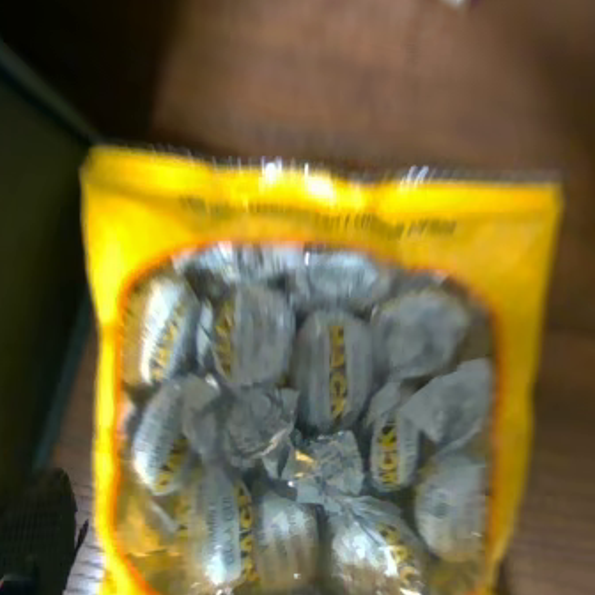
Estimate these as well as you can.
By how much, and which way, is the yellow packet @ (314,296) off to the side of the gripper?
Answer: left 0.5 cm
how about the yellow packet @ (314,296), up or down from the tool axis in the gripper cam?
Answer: up
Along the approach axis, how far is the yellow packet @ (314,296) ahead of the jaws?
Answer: 3.1 cm
